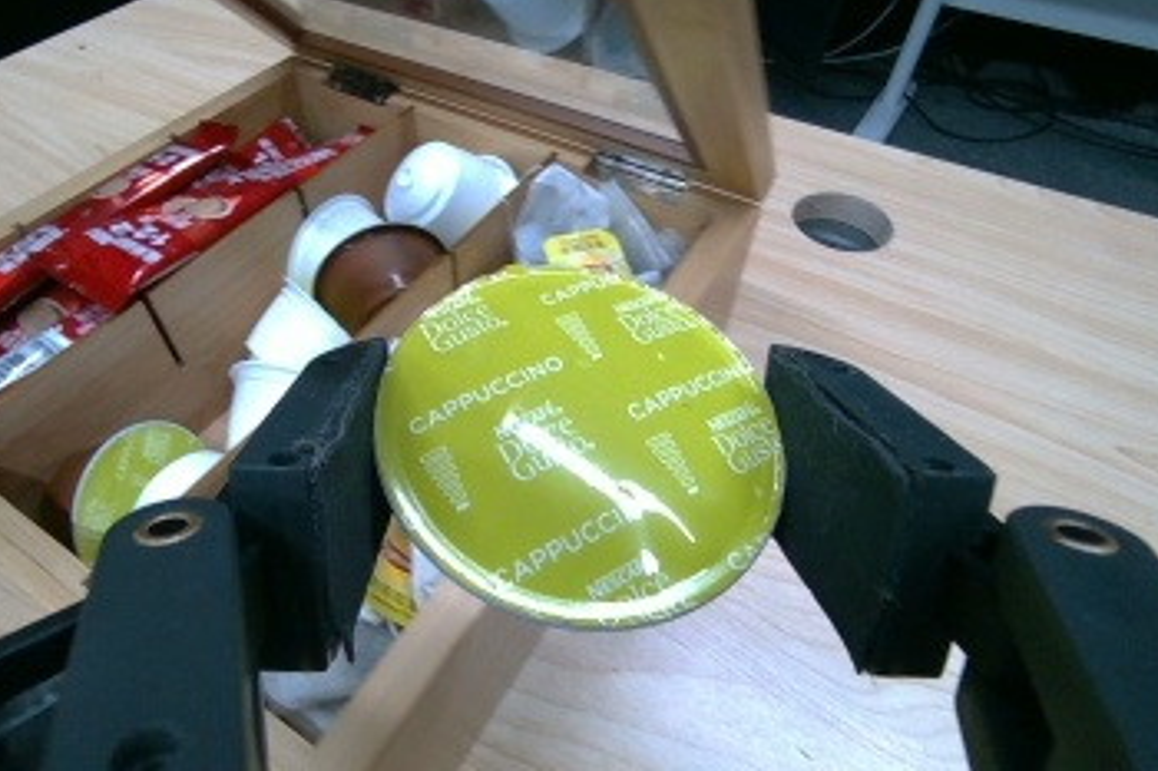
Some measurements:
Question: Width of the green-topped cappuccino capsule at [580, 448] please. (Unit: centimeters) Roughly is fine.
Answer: 5 cm

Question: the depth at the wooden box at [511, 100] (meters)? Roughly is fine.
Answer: 0.27 m

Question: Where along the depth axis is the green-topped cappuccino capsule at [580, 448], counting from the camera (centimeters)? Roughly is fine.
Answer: 8 cm

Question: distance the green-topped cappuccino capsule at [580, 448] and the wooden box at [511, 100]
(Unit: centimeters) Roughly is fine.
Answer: 22 cm

